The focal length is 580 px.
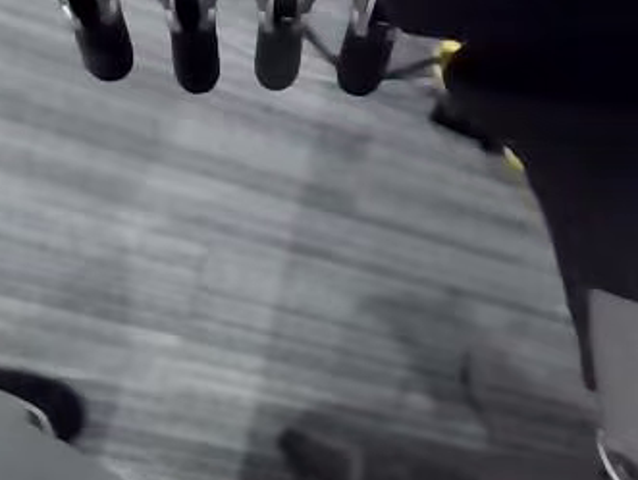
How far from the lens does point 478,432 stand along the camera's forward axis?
720 millimetres

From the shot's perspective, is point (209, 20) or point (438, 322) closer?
point (209, 20)

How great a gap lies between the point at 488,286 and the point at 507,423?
15.6 centimetres

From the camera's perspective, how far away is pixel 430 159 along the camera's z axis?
74.4 cm

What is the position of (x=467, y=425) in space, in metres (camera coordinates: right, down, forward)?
(0.163, 0.207, 0.716)

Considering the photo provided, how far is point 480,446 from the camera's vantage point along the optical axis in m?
0.719

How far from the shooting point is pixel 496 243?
76.2cm

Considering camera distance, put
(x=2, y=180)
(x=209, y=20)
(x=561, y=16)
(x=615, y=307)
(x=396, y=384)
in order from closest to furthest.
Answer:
(x=561, y=16) < (x=615, y=307) < (x=209, y=20) < (x=2, y=180) < (x=396, y=384)

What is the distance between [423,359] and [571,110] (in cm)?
65.3

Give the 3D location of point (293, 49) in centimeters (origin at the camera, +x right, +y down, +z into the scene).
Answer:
(-0.8, -6.2, 18.7)

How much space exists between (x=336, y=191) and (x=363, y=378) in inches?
8.31

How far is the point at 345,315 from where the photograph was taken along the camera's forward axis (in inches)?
26.63

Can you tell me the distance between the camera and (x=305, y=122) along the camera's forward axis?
2.250ft

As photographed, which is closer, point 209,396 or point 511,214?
point 209,396

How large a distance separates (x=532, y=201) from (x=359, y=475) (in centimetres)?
52.4

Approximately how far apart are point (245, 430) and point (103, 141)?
0.340m

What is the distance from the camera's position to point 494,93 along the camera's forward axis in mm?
78

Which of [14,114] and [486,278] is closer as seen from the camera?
[14,114]

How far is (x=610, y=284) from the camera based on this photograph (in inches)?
3.87

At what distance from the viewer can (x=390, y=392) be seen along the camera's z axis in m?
0.685

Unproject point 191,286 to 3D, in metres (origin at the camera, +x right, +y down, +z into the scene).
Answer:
(-0.135, 0.049, 0.612)

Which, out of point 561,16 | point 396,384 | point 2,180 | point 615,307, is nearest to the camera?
point 561,16

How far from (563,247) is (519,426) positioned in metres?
0.701
